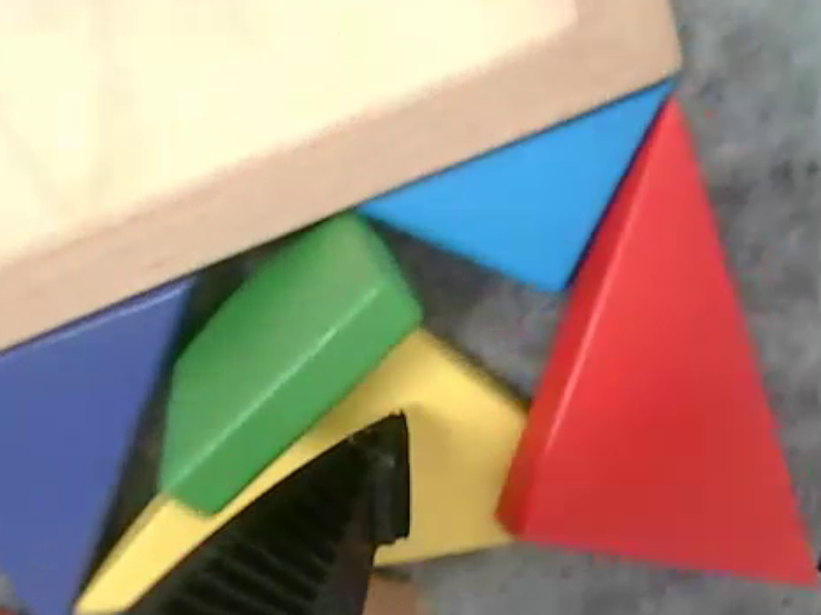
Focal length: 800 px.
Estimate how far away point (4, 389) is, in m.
0.114
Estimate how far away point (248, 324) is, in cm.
11.2
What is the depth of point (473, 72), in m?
0.107
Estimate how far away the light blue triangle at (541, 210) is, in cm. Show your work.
True size ≈ 2.3 cm
Edges: (513, 142), (569, 279)
Size in pixels = √((569 - 513)² + (279 - 142)²) = 148 px
Distance from the camera = focal length · true size / size in pixels = 800 · 2.3 / 148 = 12.4 cm
